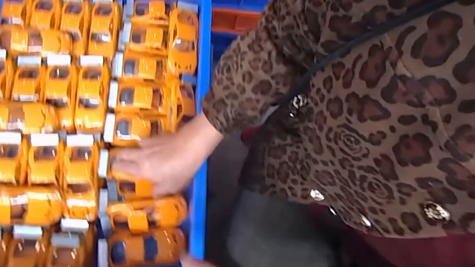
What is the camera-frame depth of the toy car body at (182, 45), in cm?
54.4
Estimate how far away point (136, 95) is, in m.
0.49
